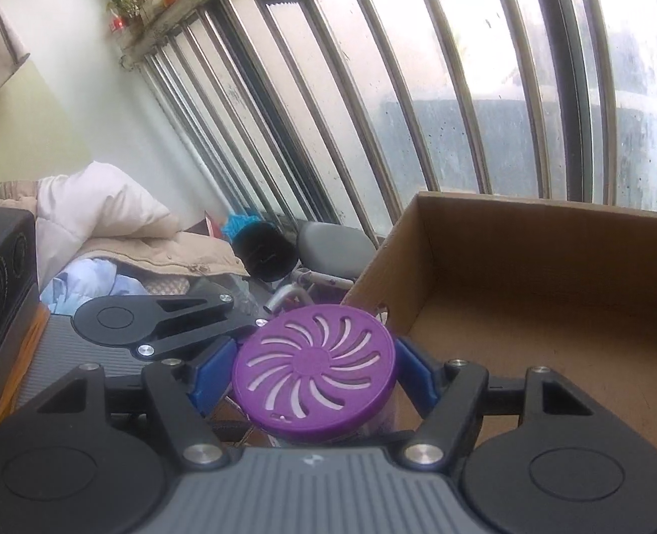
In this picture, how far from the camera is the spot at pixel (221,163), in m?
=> 1.492 metres
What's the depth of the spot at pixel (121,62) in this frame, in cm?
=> 129.6 centimetres
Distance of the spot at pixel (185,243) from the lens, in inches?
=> 32.3 inches
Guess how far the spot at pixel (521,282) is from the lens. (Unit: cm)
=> 37.4 centimetres
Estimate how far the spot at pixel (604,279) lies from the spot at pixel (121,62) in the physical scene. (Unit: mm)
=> 1808 millimetres
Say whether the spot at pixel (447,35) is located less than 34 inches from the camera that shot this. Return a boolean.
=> true
